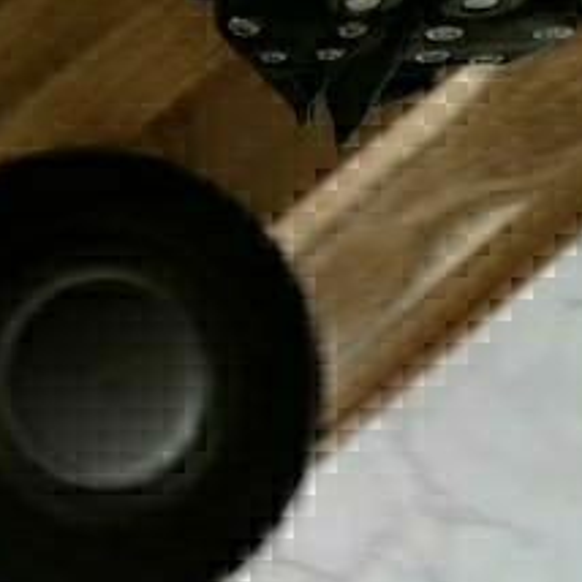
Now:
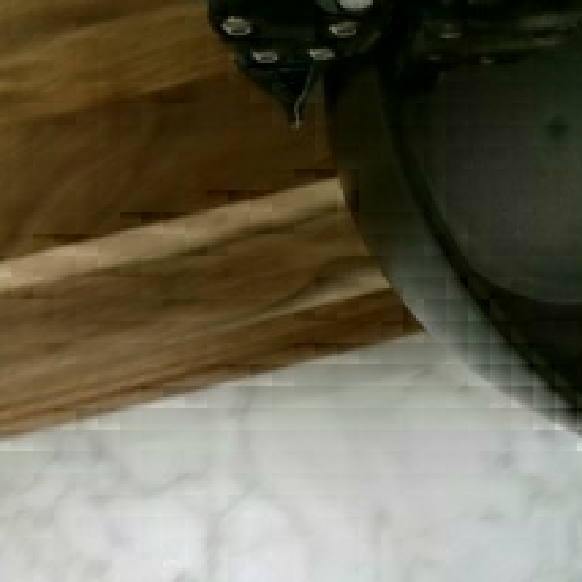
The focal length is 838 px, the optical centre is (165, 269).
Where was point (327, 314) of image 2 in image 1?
[445, 291]
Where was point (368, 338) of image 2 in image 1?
[499, 297]
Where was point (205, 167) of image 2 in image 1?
[239, 190]
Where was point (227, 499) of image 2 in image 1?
[427, 538]
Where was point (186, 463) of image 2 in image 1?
[365, 520]
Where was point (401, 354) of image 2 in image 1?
[538, 298]
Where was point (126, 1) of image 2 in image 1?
[69, 47]
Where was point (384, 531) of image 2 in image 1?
out of view
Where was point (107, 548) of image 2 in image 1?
out of view
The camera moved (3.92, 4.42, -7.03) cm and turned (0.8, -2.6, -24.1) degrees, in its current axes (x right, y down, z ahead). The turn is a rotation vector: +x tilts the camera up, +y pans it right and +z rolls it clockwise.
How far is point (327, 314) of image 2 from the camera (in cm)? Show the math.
In image 1: (445, 291)
Lens distortion: small
Corrected for the turn = (445, 291) rotated by (-0.8, 2.6, 24.1) degrees = (451, 425)
Shift in x = 451 − 327 = 124 px
Pixels from centre = 451 − 165 = 286 px
Depth = (focal length × move right − pixels from centre × move ahead) ÷ shift = (838 × 3.92 − 286 × (-7.03)) ÷ 124 = (3284.96 − (-2010.58)) ÷ 124 = 5295.54 ÷ 124 = 42.7 cm
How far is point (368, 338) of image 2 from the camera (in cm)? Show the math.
In image 1: (499, 297)
Lens distortion: small
Corrected for the turn = (499, 297) rotated by (-0.8, 2.6, 24.1) degrees = (499, 454)
Shift in x = 499 − 368 = 131 px
Pixels from centre = 499 − 165 = 334 px
Depth = (focal length × move right − pixels from centre × move ahead) ÷ shift = (838 × 3.92 − 334 × (-7.03)) ÷ 131 = (3284.96 − (-2348.02)) ÷ 131 = 5632.98 ÷ 131 = 43.0 cm
